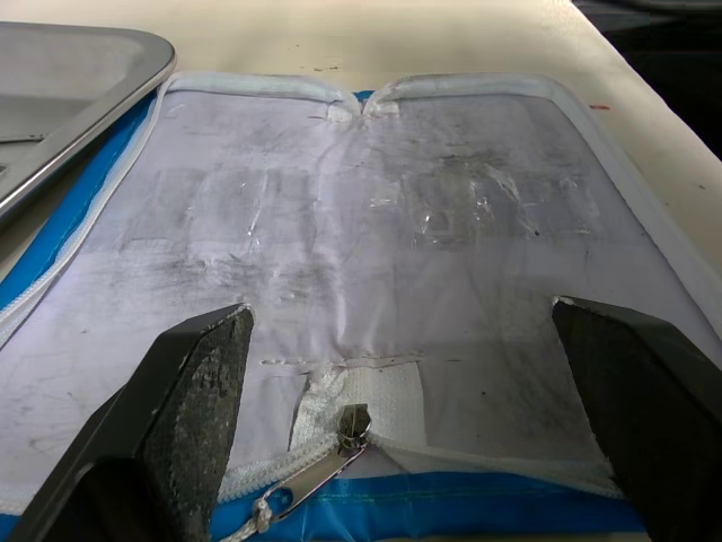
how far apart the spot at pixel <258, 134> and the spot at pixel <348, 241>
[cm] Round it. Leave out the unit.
8

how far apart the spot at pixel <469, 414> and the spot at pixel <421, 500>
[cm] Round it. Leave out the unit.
2

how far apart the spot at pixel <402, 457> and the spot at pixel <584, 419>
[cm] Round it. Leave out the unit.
4

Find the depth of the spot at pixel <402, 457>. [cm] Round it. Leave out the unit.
9

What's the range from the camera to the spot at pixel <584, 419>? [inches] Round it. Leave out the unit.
4

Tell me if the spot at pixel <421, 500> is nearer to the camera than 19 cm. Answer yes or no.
yes

